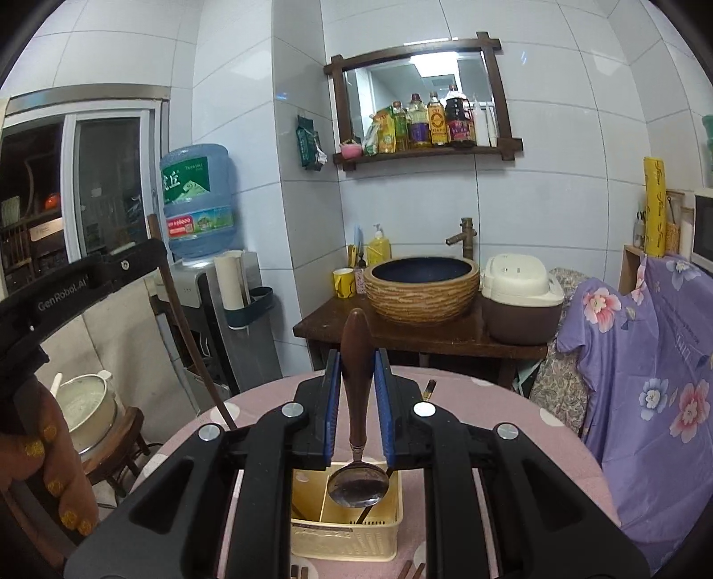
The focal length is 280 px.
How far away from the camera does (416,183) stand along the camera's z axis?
1.042 m

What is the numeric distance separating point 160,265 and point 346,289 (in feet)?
3.249

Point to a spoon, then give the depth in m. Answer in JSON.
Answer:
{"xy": [357, 397], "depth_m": 0.122}

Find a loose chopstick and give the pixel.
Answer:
(430, 388)

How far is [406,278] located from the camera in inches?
39.69

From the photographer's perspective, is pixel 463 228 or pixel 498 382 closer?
pixel 498 382

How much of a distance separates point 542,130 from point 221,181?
1209mm

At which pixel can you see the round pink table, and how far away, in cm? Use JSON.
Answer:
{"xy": [512, 401], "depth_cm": 44.2}

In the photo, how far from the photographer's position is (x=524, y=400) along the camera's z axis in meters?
0.437

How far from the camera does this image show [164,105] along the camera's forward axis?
2.466ft

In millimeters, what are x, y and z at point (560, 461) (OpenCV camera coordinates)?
(324, 277, 277)

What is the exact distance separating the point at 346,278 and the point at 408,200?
0.414 metres

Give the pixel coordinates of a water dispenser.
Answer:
(200, 284)

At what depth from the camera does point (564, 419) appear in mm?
545

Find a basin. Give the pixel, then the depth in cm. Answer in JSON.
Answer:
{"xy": [423, 289], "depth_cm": 72.5}

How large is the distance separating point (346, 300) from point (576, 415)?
0.921 m

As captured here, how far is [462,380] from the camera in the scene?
1.783 ft

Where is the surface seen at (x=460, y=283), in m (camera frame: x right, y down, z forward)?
(0.290, -0.012, 0.730)

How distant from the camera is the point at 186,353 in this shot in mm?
924

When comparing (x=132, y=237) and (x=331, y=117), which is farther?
(x=331, y=117)

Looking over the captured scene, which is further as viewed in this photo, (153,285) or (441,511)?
(153,285)

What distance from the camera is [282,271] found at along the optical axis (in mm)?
938

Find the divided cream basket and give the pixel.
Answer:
(346,540)
